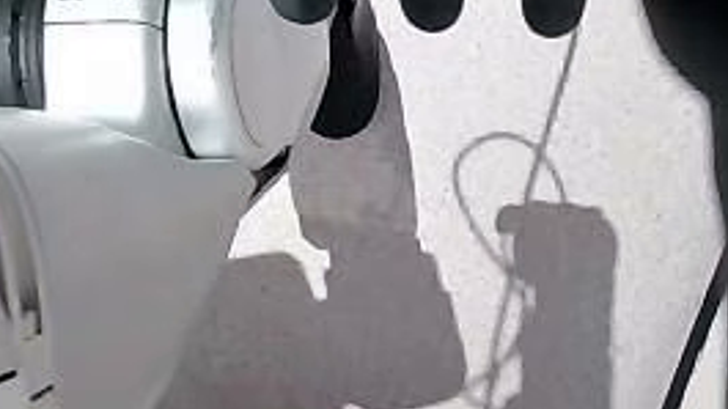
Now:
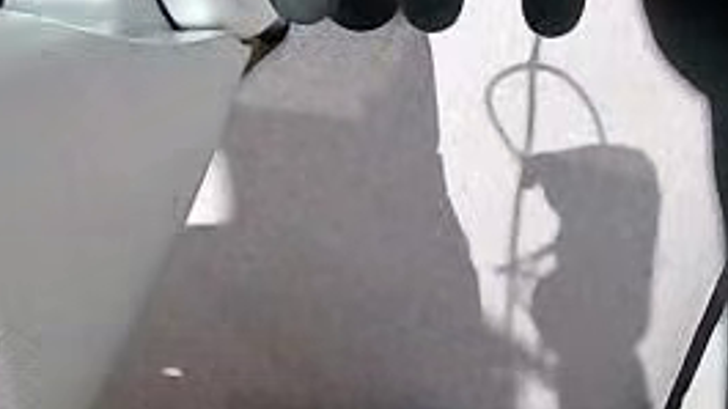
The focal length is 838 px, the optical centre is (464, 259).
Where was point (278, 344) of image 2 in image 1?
out of view
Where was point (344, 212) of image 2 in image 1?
[318, 306]
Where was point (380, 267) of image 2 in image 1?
[352, 358]
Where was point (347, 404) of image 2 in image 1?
out of view
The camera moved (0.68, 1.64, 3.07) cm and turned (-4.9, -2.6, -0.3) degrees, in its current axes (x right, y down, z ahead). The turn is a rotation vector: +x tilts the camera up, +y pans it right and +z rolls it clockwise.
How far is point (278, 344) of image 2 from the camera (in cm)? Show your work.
Same point in image 1: out of view, so can't triangulate
Depth ~ 75.1 cm
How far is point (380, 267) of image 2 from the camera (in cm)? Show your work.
Same point in image 1: (352, 358)
Lens distortion: small
Corrected for the turn = (352, 358) rotated by (4.9, 2.6, 0.3) degrees = (391, 285)
Shift in y = 285 - 267 = 18 px
Pixels from centre = 285 - 259 = 26 px
Depth = (focal length * move down - pixels from centre * move ahead) / shift = (838 * 1.64 - 26 * 3.07) / 18 = (1374.32 - 79.82) / 18 = 1294.5 / 18 = 71.9 cm
